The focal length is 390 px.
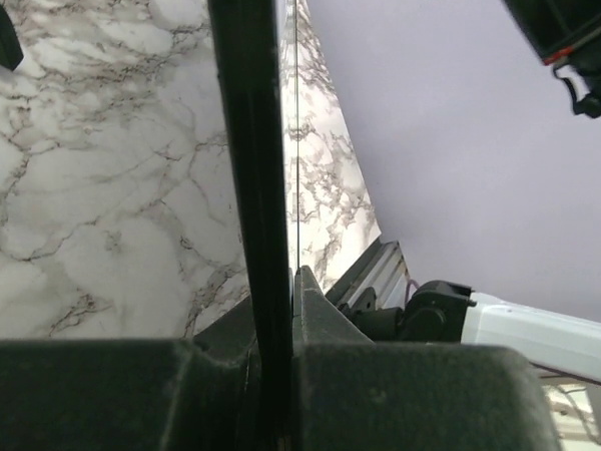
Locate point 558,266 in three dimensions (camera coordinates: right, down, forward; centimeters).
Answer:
(45.6, 7.2, 67.9)

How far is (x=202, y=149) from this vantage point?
1.139ft

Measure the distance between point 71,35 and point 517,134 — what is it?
653 millimetres

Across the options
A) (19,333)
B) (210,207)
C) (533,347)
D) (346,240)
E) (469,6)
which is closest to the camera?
(19,333)

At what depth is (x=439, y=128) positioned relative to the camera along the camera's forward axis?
0.700 metres

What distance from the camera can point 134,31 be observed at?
30.9 cm

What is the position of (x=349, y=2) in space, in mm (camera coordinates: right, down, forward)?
(89, -407, 709)

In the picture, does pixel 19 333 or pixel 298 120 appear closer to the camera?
pixel 19 333

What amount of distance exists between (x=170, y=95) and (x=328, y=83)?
0.414 m

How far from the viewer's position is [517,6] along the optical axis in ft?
0.995

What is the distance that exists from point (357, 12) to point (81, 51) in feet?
1.897

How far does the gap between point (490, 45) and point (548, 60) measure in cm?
36.0

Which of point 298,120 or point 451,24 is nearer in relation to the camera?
point 298,120

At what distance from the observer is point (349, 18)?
71.5cm

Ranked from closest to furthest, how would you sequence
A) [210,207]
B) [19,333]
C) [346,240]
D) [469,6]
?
[19,333] → [210,207] → [346,240] → [469,6]

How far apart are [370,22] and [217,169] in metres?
0.509

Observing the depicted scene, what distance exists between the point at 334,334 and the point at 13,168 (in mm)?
209

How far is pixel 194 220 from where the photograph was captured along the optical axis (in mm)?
317

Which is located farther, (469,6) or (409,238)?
(409,238)

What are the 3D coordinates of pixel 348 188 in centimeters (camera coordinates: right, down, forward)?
(7.8, -6.0, 64.3)

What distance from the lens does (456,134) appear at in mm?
692

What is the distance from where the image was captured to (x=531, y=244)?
0.688 meters

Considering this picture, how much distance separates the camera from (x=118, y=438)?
30 mm
